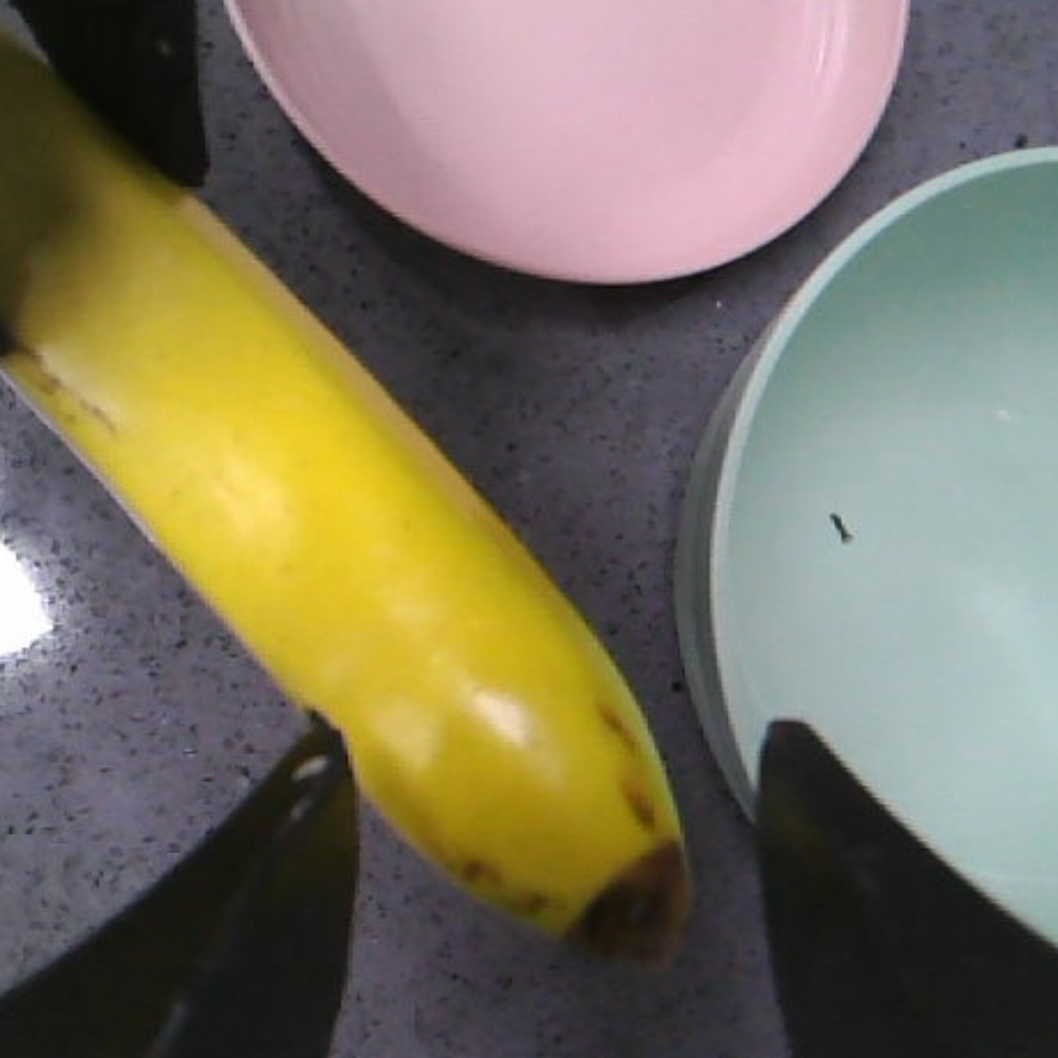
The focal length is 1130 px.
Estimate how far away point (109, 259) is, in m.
0.150
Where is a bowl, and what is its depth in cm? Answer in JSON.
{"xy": [1013, 542], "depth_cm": 34.0}
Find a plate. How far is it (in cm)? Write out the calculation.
Pixel: (572, 84)
Edge pixels: (296, 125), (877, 125)
Size in the image = 877 - 296 = 581 px
Real size ≈ 16.1 cm
Distance from the camera = focal length · real size / size in the image = 1130 · 16.1 / 581 = 31.3 cm
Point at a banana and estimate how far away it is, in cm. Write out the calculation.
Pixel: (296, 473)
Edge pixels: (153, 539), (345, 349)
Size in the image = √((345 - 153)² + (539 - 349)²) = 270 px
Real size ≈ 3.8 cm
Distance from the camera = focal length · real size / size in the image = 1130 · 3.8 / 270 = 15.9 cm
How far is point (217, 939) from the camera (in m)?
0.077
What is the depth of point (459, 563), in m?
0.148
